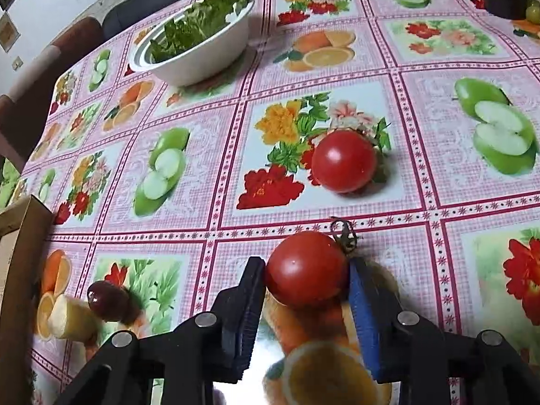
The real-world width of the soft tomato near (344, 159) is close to 3.2 centimeters.
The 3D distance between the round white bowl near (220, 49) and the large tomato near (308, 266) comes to 22.0 centimeters.
